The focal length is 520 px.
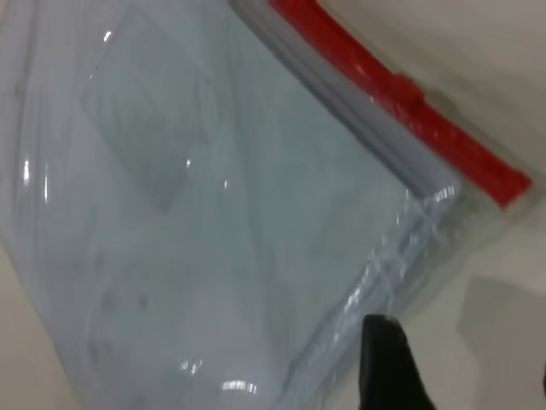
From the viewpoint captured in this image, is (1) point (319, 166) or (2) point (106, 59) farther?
(2) point (106, 59)

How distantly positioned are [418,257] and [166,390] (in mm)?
143

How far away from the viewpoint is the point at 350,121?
0.196 metres

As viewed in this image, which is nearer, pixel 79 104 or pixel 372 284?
pixel 372 284

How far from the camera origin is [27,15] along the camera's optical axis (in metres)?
0.328

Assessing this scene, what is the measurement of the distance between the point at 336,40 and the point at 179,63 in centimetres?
9.3

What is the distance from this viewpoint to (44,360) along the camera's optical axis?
0.315 metres

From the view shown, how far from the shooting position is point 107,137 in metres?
0.281

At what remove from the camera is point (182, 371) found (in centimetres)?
24.7

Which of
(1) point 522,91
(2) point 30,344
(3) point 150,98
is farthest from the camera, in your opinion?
(2) point 30,344

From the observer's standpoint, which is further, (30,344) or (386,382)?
(30,344)

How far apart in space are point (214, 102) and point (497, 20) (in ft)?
0.394

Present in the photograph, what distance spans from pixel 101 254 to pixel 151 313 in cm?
4.8

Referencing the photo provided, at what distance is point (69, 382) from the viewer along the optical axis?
0.982 ft

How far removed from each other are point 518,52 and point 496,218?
0.174 ft

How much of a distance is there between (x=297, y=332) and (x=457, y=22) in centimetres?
12.9

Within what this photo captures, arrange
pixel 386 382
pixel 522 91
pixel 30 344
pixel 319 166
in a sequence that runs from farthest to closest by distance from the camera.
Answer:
pixel 30 344 > pixel 319 166 > pixel 522 91 > pixel 386 382

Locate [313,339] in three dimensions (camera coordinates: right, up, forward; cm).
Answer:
(1.6, -5.3, 20.6)

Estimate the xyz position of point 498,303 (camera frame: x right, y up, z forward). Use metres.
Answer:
(0.073, -0.032, 0.170)

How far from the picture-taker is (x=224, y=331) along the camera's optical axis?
232 millimetres

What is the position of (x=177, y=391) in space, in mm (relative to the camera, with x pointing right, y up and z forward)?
(-46, -89, 248)

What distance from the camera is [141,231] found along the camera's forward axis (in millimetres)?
264

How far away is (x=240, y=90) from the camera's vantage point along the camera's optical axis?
22.8cm
